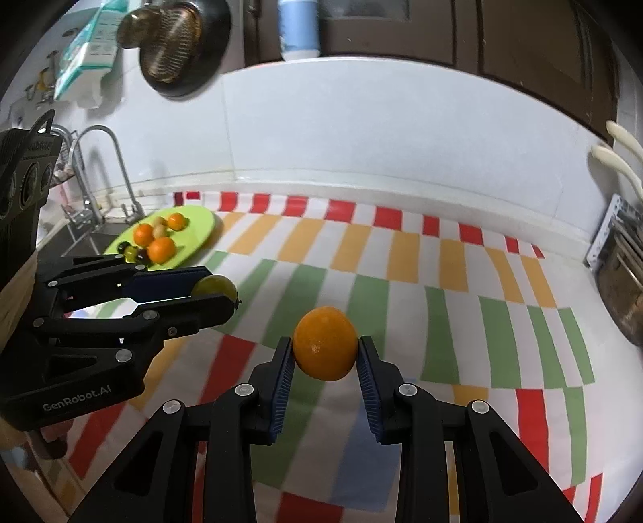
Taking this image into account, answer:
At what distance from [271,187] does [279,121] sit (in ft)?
0.37

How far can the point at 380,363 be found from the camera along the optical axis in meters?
0.10

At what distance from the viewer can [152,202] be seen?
47.8 cm

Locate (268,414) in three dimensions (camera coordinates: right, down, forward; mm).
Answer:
(-19, 45, 71)

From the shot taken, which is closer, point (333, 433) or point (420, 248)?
point (333, 433)

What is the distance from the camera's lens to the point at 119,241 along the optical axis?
1.085 ft

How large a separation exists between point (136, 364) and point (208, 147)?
441mm

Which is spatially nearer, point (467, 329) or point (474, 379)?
point (474, 379)

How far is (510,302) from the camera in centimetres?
23.6

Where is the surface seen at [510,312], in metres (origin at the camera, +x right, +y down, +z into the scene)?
(0.212, 0.041, 0.225)

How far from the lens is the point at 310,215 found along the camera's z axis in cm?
38.0

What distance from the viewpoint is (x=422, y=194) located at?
344 millimetres

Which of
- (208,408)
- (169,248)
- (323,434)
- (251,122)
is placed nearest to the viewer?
(208,408)

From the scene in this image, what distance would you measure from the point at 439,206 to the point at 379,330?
23.5 centimetres

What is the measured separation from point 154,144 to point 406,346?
0.60m

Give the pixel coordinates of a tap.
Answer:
(123, 164)

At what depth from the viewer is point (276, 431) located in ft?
0.23

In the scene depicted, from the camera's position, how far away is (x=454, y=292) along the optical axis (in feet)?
0.83
